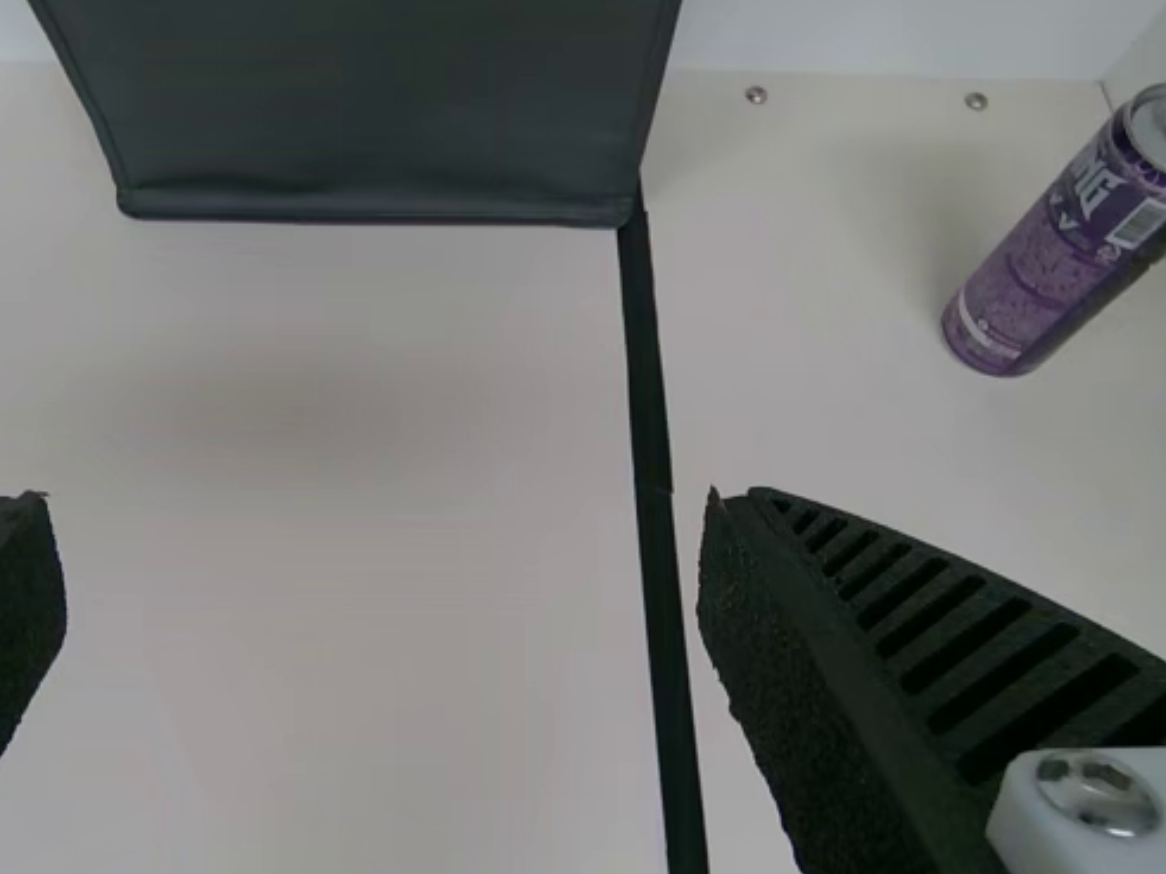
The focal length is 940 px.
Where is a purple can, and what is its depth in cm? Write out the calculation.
Pixel: (1074, 231)
Endpoints: (1046, 191), (1141, 276)
Span in pixels = √((1141 - 1046)² + (276 - 191)²) = 127 px
Actual span ≈ 5.5 cm
Distance = focal length × actual span / span in pixels = 940 × 5.5 / 127 = 40.7 cm
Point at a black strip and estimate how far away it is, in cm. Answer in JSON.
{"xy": [656, 507], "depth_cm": 46.4}
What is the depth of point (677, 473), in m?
0.472
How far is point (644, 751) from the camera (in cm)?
41.4
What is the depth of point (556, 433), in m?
0.480
